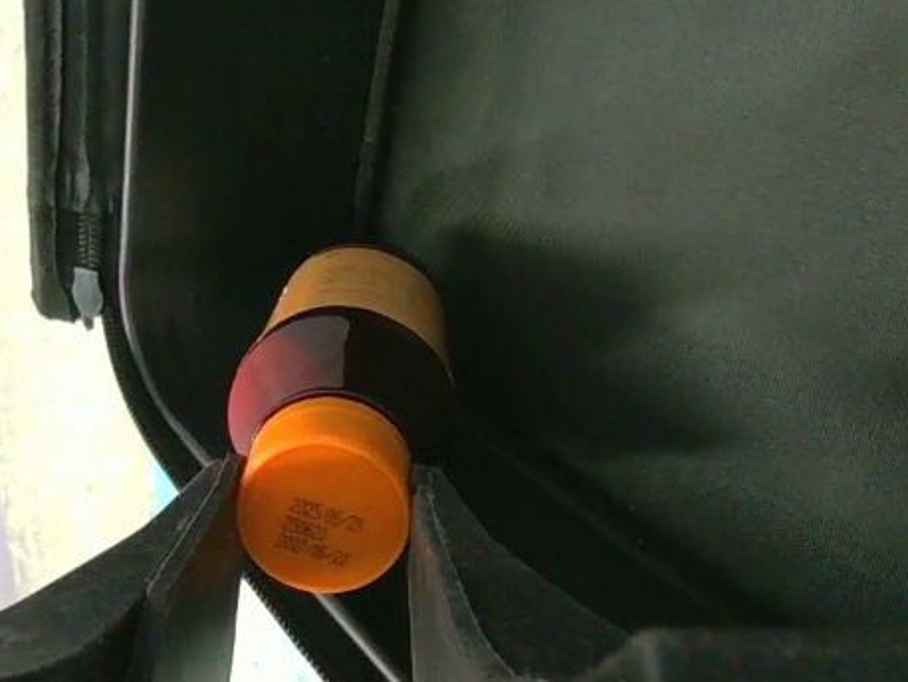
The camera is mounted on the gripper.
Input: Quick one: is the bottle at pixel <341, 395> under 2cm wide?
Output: no
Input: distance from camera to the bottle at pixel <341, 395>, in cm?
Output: 15
